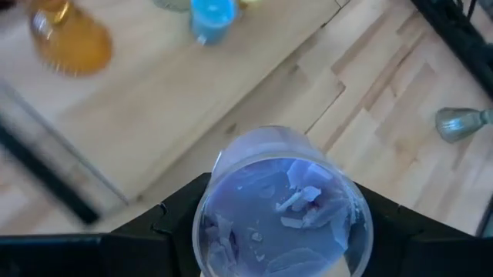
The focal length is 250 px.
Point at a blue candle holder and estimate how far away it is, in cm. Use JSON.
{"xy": [214, 12], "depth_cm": 27.4}
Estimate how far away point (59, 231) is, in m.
0.264
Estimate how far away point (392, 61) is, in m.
0.462
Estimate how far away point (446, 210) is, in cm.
44.1
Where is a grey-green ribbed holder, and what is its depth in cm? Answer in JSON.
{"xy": [459, 121], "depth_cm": 45.2}
